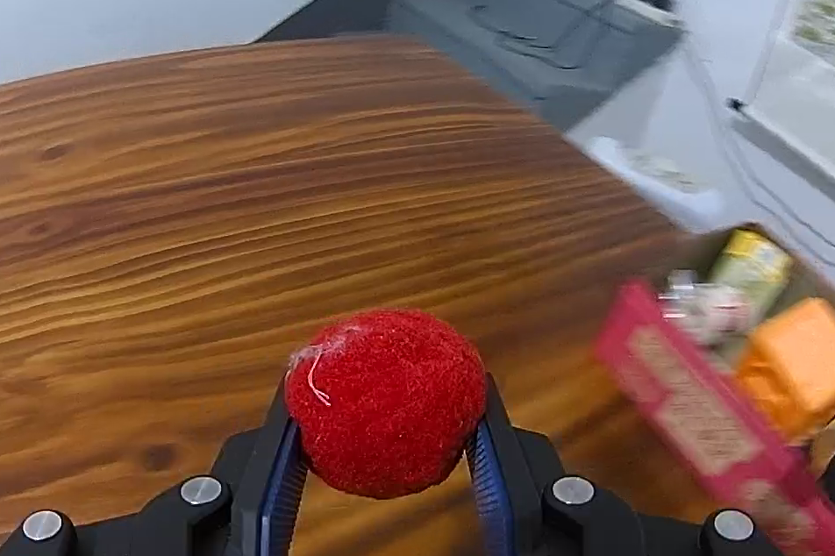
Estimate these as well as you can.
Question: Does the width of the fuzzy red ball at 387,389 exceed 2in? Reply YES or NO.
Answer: NO

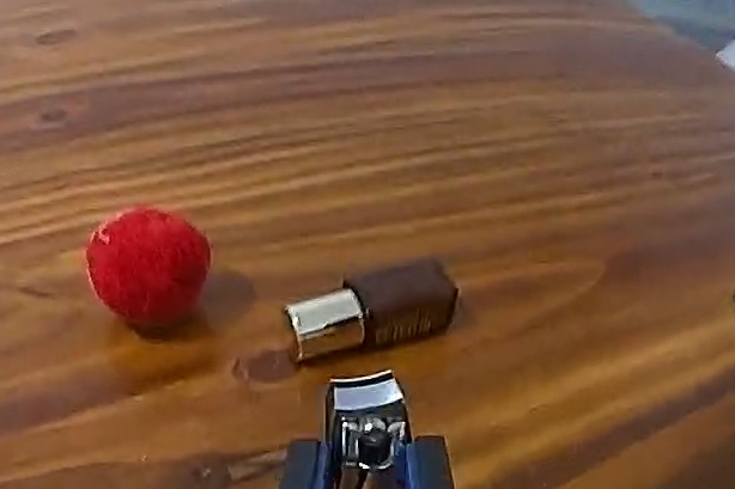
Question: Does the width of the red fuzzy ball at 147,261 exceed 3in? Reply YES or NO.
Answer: NO

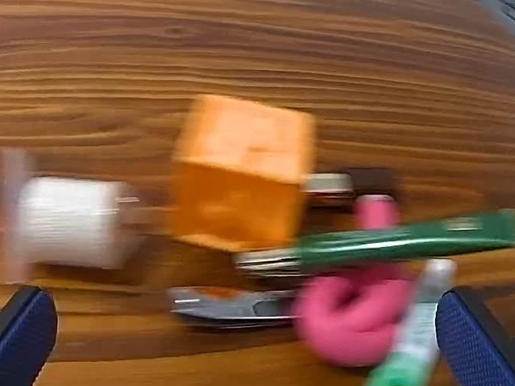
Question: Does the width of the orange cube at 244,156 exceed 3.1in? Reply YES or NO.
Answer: NO

